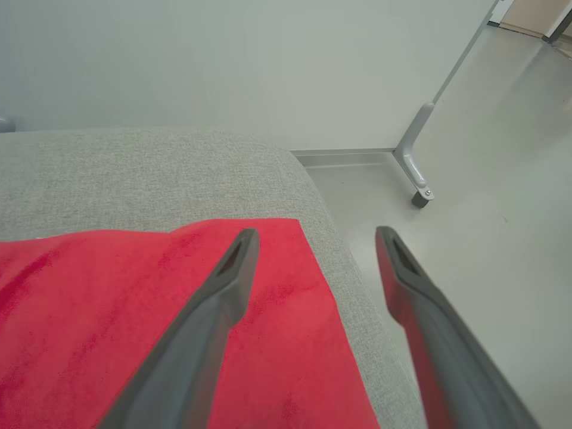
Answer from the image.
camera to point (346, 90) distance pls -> Point (346, 90) sits about 28.6 in away.
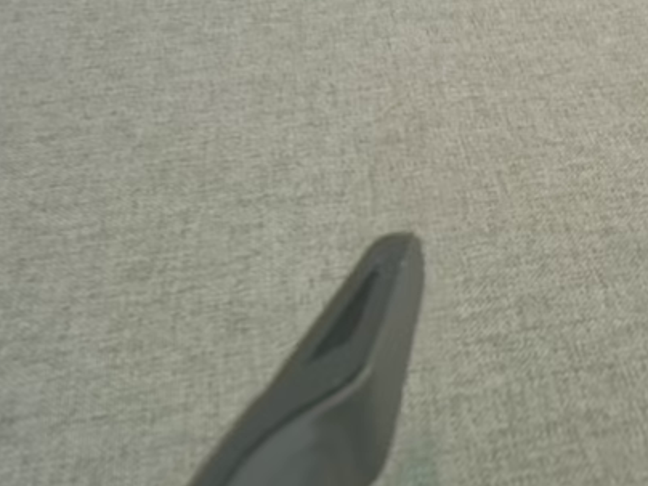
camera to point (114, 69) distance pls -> Point (114, 69) sits about 8.5 in away.
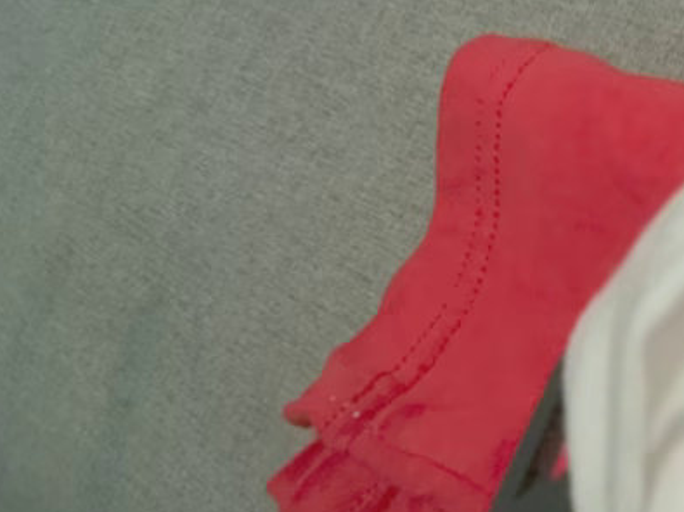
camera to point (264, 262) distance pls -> Point (264, 262) sits about 9.3 in away.
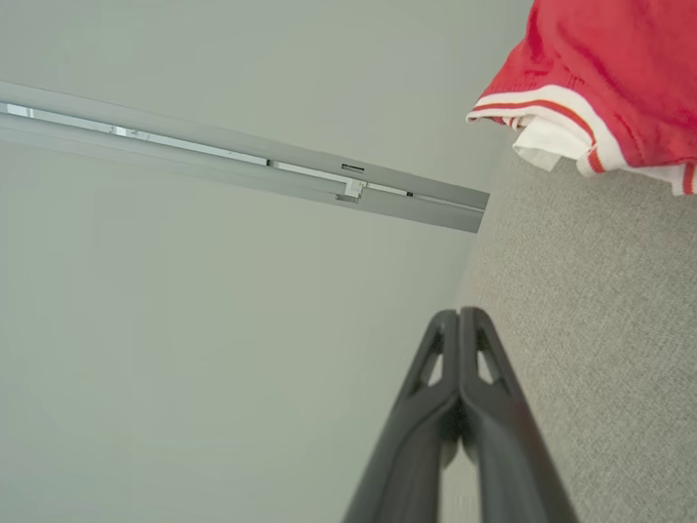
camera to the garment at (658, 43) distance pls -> The garment at (658, 43) sits about 6.5 in away.
